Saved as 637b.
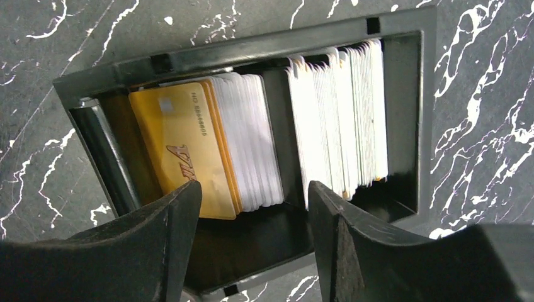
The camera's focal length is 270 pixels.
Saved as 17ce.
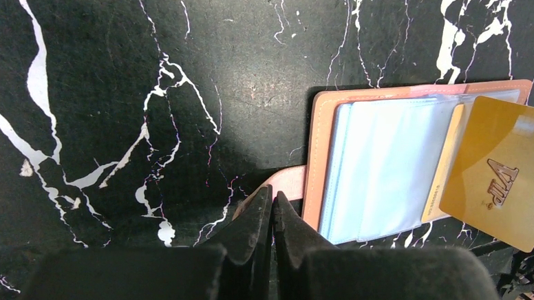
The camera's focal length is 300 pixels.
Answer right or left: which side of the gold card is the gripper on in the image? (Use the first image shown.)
right
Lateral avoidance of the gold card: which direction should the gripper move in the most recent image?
left
